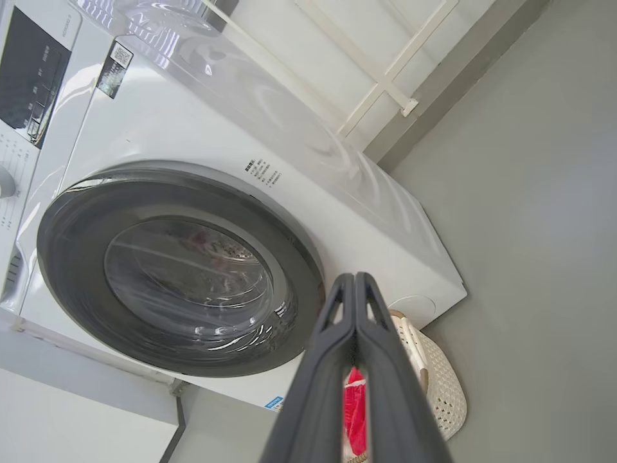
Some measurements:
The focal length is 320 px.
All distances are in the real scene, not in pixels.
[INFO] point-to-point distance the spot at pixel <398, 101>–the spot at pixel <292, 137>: 945 millimeters.
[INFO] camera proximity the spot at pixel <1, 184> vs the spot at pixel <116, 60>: The spot at pixel <116, 60>.
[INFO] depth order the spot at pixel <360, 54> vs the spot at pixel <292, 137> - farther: The spot at pixel <360, 54>.
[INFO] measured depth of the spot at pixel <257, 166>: 494 millimeters.
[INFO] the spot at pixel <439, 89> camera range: 1292 millimeters.
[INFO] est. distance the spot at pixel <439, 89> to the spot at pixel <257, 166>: 1121 millimeters.
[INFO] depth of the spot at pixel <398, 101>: 1355 millimeters.
